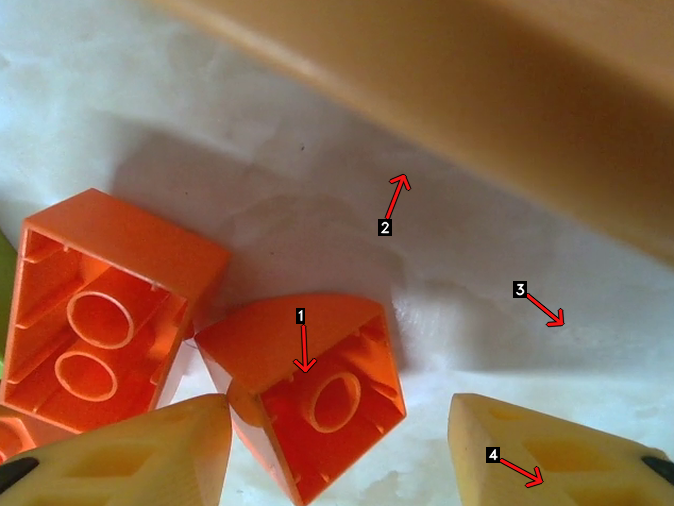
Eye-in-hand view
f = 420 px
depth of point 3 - 9.5 cm
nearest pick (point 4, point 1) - point 4
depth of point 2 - 8.4 cm
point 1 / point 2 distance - 4.3 cm
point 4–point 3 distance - 4.6 cm
